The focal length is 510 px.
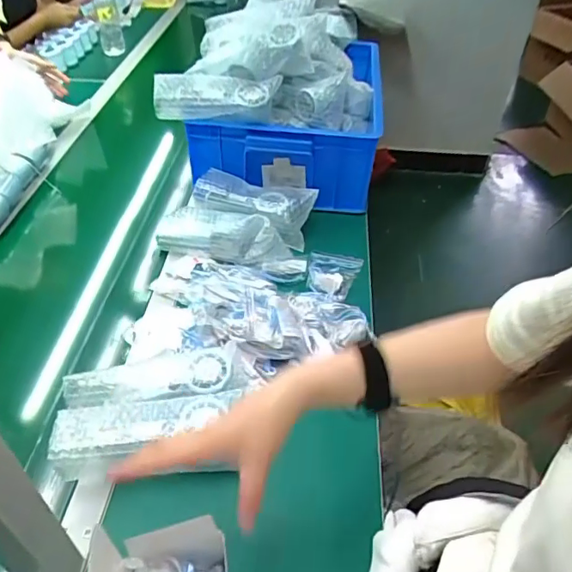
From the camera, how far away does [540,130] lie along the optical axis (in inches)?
96.60

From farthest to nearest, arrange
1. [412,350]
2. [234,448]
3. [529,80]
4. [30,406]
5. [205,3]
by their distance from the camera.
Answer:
1. [529,80]
2. [205,3]
3. [30,406]
4. [412,350]
5. [234,448]

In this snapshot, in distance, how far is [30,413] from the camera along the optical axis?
3.670ft

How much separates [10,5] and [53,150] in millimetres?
822

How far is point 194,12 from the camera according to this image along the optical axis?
1782 millimetres

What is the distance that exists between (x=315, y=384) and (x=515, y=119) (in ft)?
7.85

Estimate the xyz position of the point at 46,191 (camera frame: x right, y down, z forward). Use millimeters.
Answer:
(-474, -186, 1014)

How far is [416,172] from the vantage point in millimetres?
2180

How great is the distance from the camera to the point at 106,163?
1.16 metres

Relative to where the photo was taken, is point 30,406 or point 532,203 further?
point 532,203

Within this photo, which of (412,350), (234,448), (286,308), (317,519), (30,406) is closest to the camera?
(234,448)

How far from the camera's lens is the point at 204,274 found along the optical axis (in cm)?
81.2

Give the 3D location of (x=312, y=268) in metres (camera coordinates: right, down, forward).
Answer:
(0.042, -0.028, 0.827)

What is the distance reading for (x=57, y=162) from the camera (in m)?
1.11

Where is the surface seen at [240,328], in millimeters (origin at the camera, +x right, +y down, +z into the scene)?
(-60, 56, 679)

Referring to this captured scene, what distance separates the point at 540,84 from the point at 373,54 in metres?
1.62

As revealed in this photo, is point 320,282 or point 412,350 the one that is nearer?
point 412,350

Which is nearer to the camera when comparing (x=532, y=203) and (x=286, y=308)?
(x=286, y=308)

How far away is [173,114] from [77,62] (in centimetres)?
74.4

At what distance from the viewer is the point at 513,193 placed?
7.415 feet

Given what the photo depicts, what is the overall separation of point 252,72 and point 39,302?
2.209 feet

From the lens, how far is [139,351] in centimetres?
69.5

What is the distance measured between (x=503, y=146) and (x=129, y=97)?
5.686 ft
